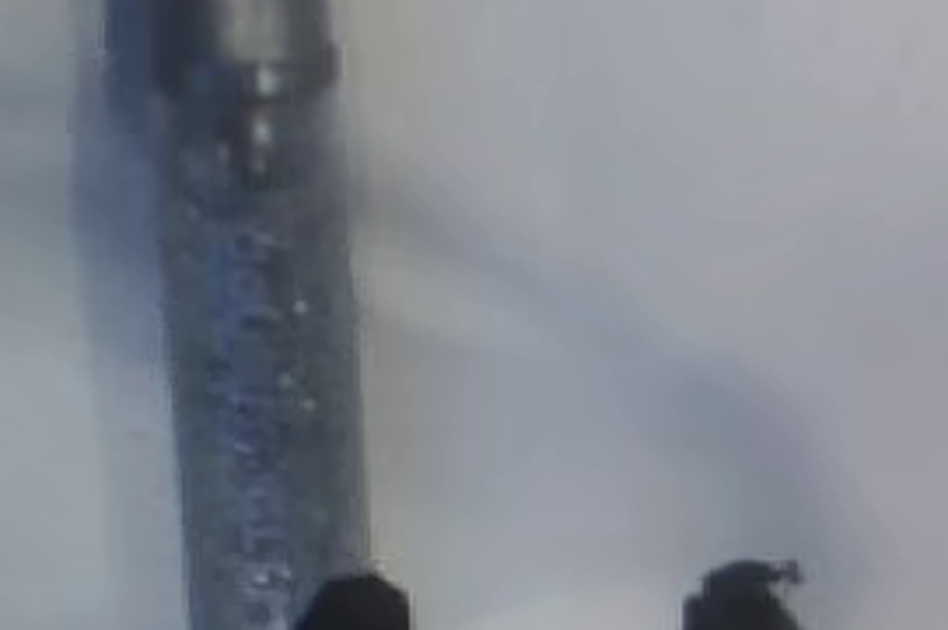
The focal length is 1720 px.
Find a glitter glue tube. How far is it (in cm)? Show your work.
Location: (253, 215)
Edge pixels: (159, 174), (340, 162)
Size in pixels = sqrt((340 - 159)^2 + (174 - 162)^2) = 181 px
True size: about 1.3 cm
Distance from the camera = focal length * true size / size in pixels = 1720 * 1.3 / 181 = 12.4 cm
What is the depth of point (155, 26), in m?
0.124
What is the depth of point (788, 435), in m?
0.146
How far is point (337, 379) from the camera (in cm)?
13.5
